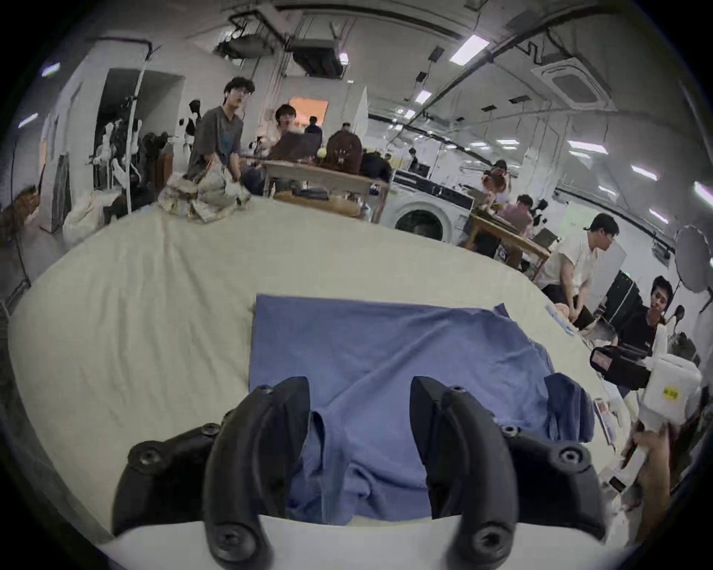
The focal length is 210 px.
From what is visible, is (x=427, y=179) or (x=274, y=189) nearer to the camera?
(x=427, y=179)

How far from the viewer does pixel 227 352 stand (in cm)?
24.2

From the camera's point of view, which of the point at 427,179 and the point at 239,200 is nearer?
the point at 239,200

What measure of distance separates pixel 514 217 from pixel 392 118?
670.4 cm

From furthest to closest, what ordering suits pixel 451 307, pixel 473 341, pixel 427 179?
1. pixel 427 179
2. pixel 451 307
3. pixel 473 341

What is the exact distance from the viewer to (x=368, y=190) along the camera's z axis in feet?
4.319

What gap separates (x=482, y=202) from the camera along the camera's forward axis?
64.26 inches

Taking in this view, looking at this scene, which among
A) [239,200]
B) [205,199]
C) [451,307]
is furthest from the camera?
[239,200]

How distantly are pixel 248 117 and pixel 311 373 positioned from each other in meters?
6.362

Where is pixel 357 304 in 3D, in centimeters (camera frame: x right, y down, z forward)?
(0.2, 3.5, 39.3)

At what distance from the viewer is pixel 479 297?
0.575 metres

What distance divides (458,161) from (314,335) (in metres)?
8.486

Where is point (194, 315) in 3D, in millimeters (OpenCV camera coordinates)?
(-255, 46, 268)

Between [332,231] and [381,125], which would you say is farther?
[381,125]

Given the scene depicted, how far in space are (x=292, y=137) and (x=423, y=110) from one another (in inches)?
291.71

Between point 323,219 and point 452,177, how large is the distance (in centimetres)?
779.2

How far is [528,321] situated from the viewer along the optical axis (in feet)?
1.751

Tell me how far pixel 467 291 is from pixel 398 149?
757.4 cm

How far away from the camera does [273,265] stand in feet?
1.435

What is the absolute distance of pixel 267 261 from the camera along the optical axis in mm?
447

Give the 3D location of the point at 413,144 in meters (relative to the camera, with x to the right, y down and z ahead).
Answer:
(1.989, -4.995, 6.257)

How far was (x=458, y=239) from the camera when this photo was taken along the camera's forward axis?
1391 millimetres

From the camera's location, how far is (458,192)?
1.205m
